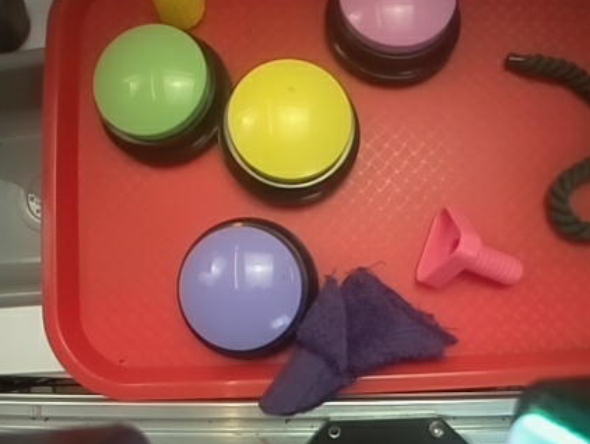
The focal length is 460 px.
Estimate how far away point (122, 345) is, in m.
0.287
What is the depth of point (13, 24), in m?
0.287
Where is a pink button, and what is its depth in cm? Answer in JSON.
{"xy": [396, 3], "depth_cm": 27.2}
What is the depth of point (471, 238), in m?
0.255
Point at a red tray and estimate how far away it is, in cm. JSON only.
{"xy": [70, 283], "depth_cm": 28.4}
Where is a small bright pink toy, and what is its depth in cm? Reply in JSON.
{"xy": [463, 254], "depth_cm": 25.5}
